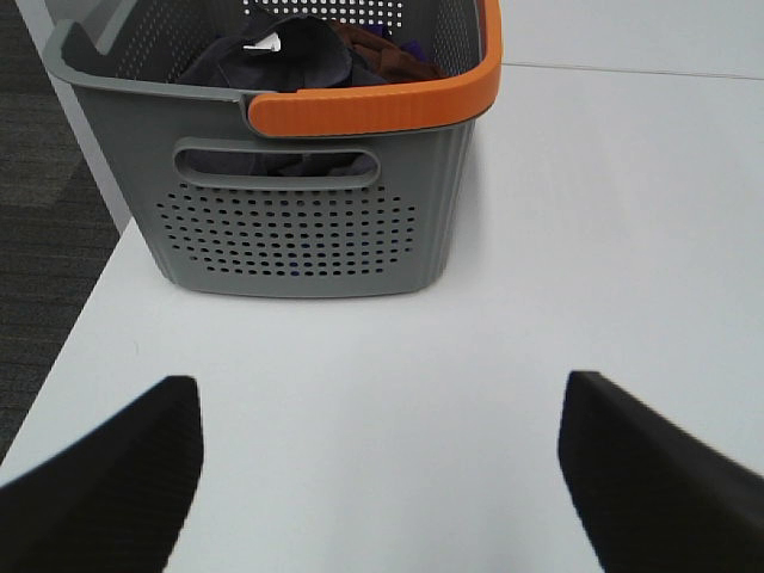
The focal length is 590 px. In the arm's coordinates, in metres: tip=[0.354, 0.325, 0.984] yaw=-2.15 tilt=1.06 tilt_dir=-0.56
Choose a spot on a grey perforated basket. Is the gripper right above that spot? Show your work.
Grey perforated basket: pixel (312, 227)
Where the gripper would land: below the picture
Error right in the picture: about -0.044 m
Error up in the picture: about 0.212 m
Picture right, in the arm's axes = (cos(yaw), sin(yaw)) = (cos(-2.15), sin(-2.15)) = (-0.547, -0.837)
Picture up, in the arm's axes = (-sin(yaw), cos(yaw)) = (0.837, -0.547)
Move = error right * picture right + error up * picture up = -0.044 * (-0.547, -0.837) + 0.212 * (0.837, -0.547) = (0.202, -0.079) m
New position = tip + move = (0.354, 0.325) + (0.202, -0.079) = (0.556, 0.246) m
Length of the move = sqrt(0.202^2 + (-0.079)^2) = 0.217 m
Lined up (within 0.02 m)? 0.217 >= 0.02, so no
